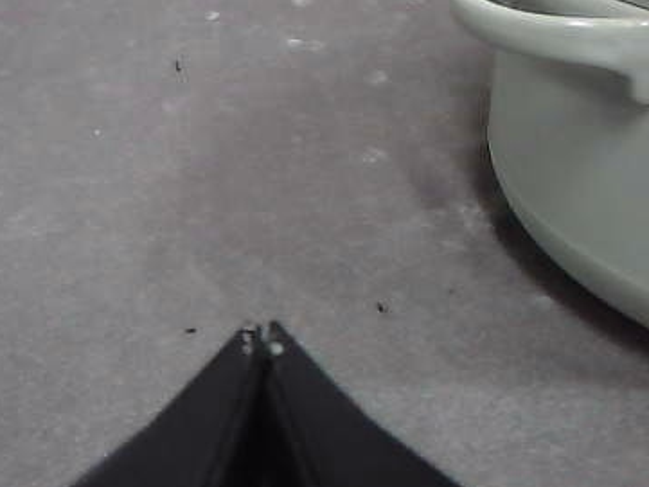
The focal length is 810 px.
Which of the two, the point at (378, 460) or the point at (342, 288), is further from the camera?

The point at (342, 288) lies farther out.

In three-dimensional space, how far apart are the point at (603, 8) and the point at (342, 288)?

I get 14.4 cm.

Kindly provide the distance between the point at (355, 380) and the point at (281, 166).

Around 14.3 cm, point to point.

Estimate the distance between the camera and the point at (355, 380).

Estimated at 28.4 cm.

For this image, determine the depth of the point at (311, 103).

Depth: 44.6 cm.

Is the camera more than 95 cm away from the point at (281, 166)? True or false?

false

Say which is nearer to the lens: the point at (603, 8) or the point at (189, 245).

The nearer one is the point at (603, 8).

